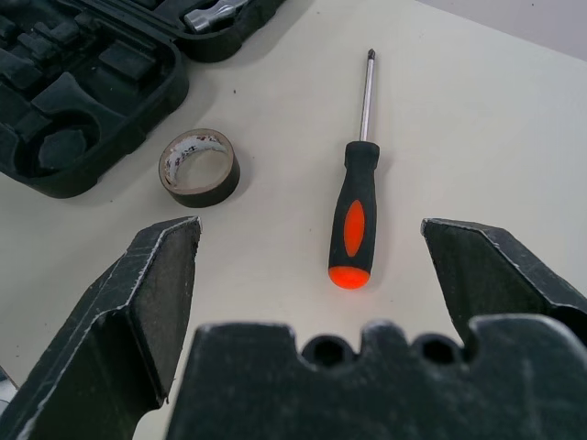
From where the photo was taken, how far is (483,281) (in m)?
0.075

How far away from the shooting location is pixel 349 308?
0.671ft

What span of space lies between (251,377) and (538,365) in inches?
1.41

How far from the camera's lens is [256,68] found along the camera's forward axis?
11.16 inches

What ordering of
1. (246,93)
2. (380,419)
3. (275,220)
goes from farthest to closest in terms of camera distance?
1. (246,93)
2. (275,220)
3. (380,419)

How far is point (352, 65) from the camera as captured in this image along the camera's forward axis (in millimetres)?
278

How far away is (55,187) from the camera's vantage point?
0.224 metres

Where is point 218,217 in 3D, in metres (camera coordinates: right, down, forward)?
(-0.046, -0.002, 0.233)

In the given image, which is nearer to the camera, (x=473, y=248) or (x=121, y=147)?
(x=473, y=248)

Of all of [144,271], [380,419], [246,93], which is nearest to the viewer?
[380,419]

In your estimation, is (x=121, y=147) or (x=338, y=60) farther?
(x=338, y=60)

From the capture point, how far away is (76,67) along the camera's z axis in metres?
0.280

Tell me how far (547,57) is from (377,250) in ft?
0.670

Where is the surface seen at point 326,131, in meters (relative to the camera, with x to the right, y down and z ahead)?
(0.025, -0.062, 0.255)

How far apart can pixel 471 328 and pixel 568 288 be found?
0.077 feet

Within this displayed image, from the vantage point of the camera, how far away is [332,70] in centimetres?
27.7

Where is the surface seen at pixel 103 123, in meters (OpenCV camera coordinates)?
(-0.127, -0.066, 0.244)

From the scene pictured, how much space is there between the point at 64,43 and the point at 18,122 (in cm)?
7.3

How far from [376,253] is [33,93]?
0.281 metres

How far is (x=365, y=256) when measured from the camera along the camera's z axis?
0.191m

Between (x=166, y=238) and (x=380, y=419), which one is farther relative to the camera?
(x=166, y=238)

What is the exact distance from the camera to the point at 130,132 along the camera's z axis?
0.793ft

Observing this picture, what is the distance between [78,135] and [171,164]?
2.84 inches
